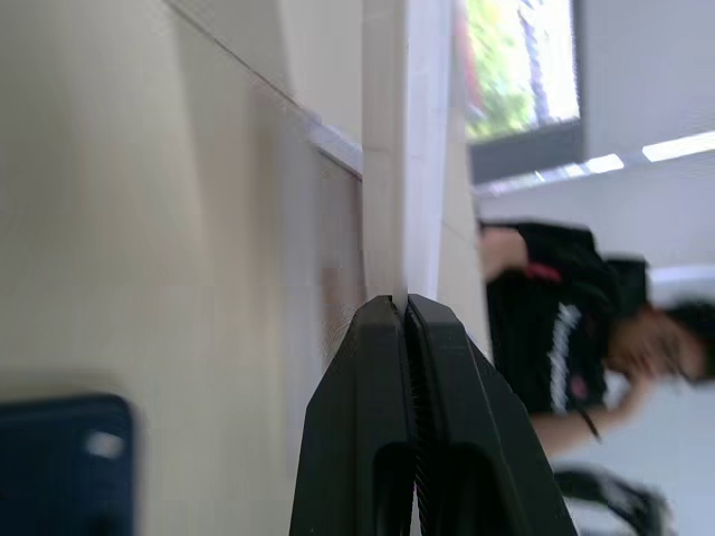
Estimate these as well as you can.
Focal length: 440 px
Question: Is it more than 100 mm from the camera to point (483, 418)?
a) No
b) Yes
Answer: a) No

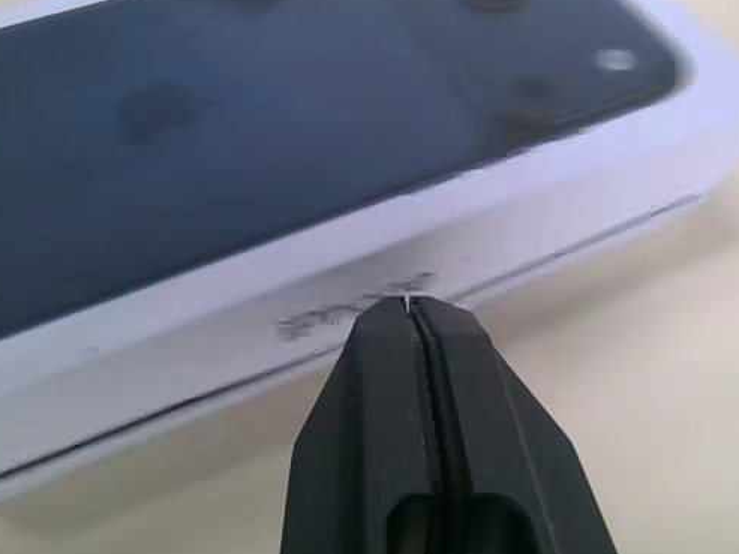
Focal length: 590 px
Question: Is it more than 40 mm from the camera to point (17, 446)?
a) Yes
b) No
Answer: a) Yes

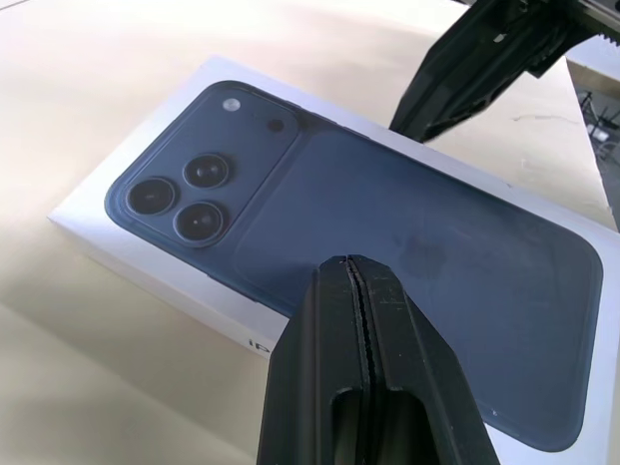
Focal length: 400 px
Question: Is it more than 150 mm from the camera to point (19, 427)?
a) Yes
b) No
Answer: b) No

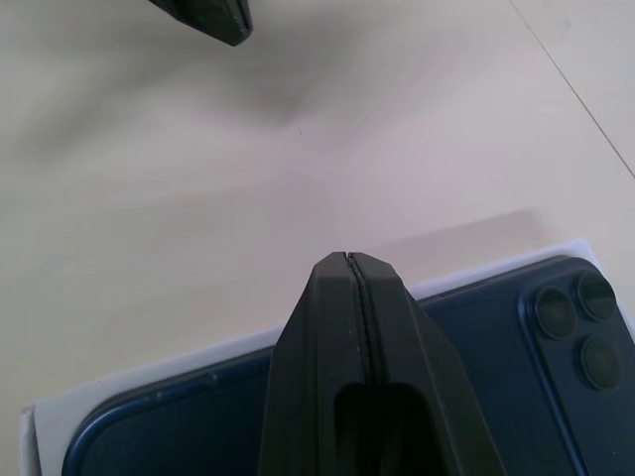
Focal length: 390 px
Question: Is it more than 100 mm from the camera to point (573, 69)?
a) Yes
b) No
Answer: a) Yes

